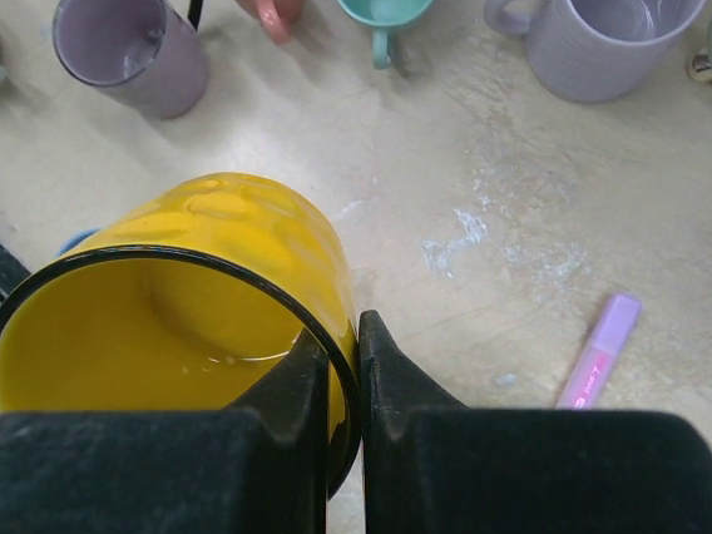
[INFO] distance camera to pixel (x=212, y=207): 13.2 centimetres
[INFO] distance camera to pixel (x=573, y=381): 38.1 centimetres
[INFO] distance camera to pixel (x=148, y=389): 15.7 centimetres
